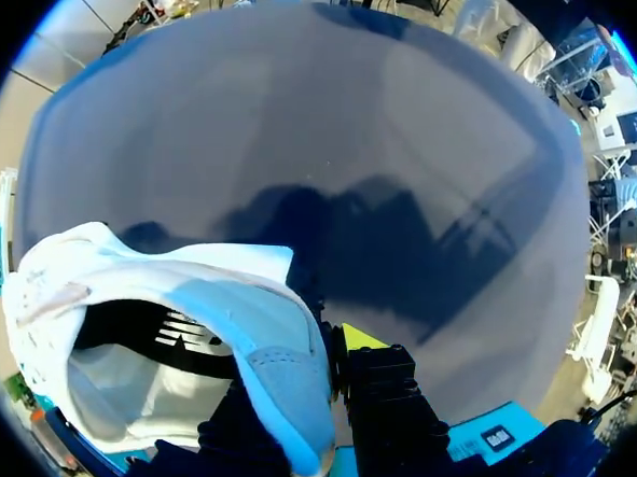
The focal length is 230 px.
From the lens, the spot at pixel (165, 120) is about 7.7 in away.
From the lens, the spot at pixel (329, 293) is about 8.3 in away.
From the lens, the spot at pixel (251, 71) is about 7.9 in away.
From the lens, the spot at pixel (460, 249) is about 8.5 in away.
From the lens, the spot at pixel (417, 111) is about 8.2 in away.
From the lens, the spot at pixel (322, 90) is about 8.0 in away.
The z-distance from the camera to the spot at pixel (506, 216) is 8.6 in.
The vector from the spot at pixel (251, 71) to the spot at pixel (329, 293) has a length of 10.1 in.
